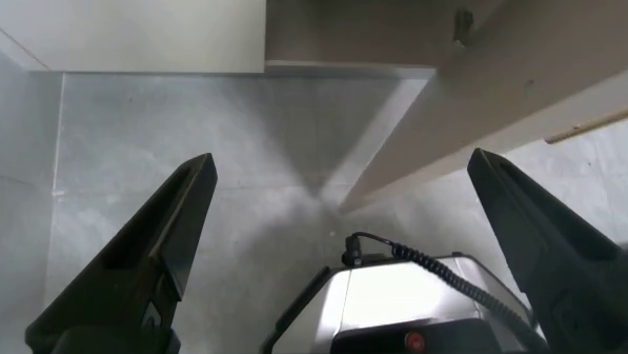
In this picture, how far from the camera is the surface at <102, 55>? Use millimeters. 593
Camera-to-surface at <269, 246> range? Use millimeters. 740
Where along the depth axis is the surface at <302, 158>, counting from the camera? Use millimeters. 789
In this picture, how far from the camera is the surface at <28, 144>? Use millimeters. 622
